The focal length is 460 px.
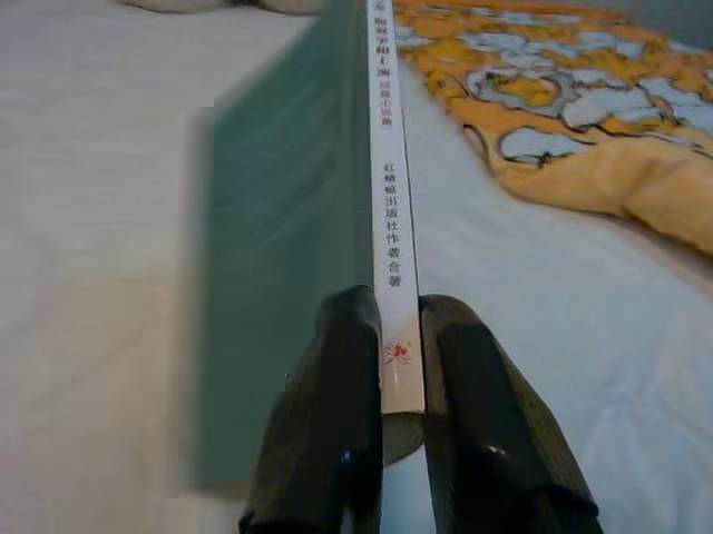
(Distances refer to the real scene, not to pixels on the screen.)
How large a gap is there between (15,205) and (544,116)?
610 mm

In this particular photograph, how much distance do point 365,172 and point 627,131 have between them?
0.602 metres

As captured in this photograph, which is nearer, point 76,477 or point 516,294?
point 76,477

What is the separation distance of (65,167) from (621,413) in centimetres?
51.1

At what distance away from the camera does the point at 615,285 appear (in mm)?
370

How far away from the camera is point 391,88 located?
0.129m

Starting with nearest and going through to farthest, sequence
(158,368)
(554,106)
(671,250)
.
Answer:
(158,368) < (671,250) < (554,106)

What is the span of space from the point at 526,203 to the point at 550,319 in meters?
0.161

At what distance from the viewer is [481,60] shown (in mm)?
815

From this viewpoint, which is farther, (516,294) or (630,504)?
(516,294)

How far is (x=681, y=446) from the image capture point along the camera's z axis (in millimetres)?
285

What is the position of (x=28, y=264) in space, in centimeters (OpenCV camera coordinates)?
(-24.1, -0.3, 32.5)

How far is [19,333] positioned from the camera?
28.0cm

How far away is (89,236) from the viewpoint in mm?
356

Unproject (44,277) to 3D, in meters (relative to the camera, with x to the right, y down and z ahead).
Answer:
(-0.223, 0.006, 0.316)

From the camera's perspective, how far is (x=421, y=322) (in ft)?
0.299

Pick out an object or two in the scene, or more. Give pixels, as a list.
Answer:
- thin book [300, 233]

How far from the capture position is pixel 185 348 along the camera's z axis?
284 mm
